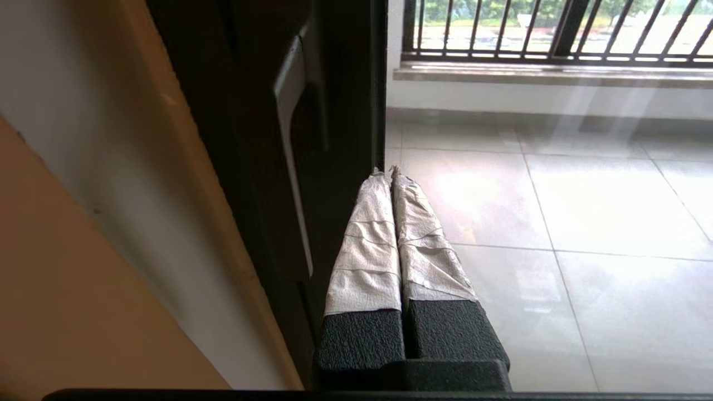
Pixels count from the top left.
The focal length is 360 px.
(1) depth of the spot at (x=592, y=155)
Measure in meters.
Solution: 1.66m.
(2) Which of these two is further from the camera: the spot at (x=527, y=278), the spot at (x=698, y=93)?
Solution: The spot at (x=698, y=93).
(3) 4m: is the spot at (x=635, y=49) farther than that from the camera? Answer yes or no.
Solution: No.
